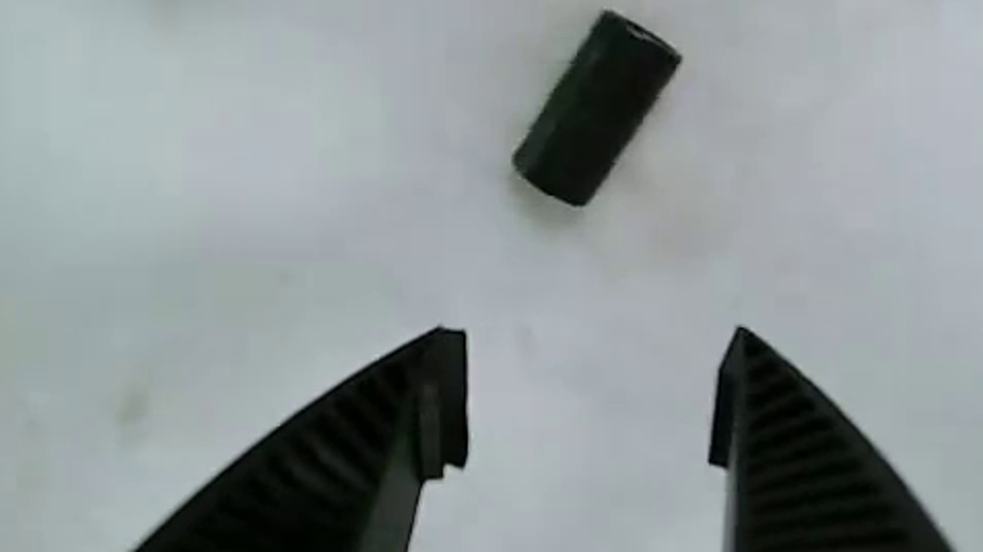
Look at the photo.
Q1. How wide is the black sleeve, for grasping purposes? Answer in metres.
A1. 0.018 m

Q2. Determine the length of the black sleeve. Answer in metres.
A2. 0.036 m

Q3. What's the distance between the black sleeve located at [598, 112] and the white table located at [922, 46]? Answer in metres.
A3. 0.064 m

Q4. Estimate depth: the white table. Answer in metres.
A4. 0.180 m

